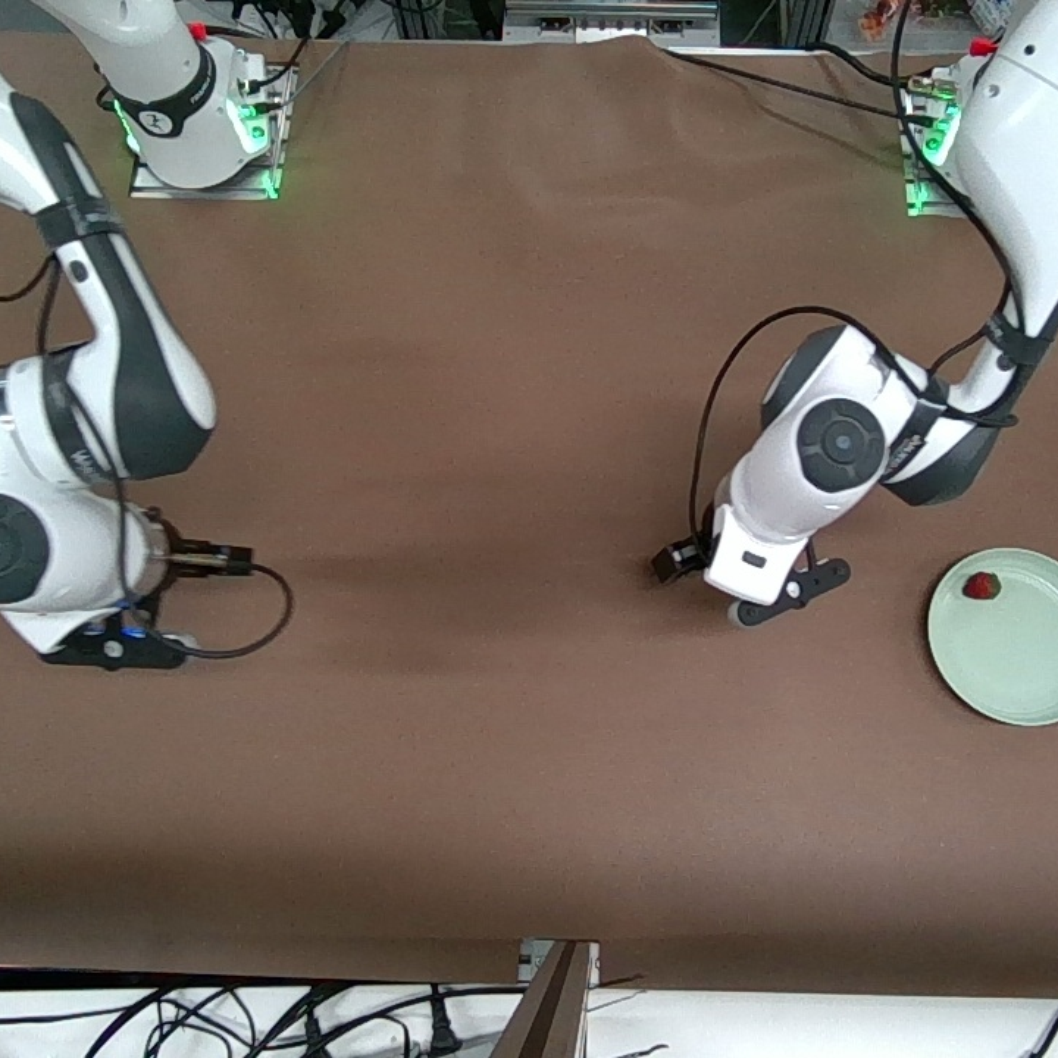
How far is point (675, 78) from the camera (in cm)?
127.6
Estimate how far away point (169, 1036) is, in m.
0.935
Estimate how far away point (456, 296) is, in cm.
121.0
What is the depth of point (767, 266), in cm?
122.4
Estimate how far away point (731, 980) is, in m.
0.958
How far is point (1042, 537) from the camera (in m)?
1.108
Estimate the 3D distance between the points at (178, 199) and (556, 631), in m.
0.769
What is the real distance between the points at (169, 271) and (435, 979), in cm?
90.6
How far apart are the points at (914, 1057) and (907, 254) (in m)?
0.918
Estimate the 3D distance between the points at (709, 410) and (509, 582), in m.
0.322
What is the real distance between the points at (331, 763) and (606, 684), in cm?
30.7
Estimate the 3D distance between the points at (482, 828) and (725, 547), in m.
0.417
